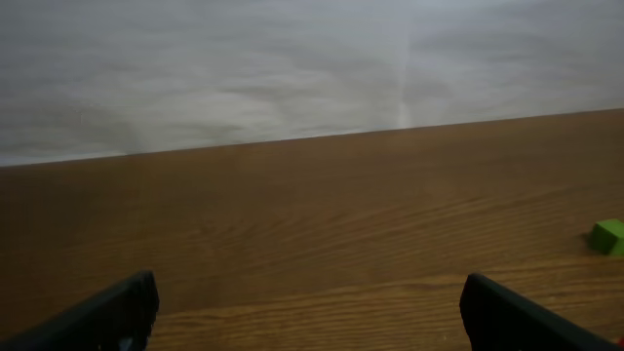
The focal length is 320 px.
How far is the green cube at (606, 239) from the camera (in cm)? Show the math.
Real span ≈ 3.5 cm
Edge pixels: (606, 220), (606, 253)
Apparent span = 253 - 220 = 33 px
Depth = focal length · real span / apparent span = 320 · 3.5 / 33 = 33.9 cm
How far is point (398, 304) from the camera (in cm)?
28.9
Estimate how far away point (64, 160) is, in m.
0.602
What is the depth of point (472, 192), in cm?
43.8
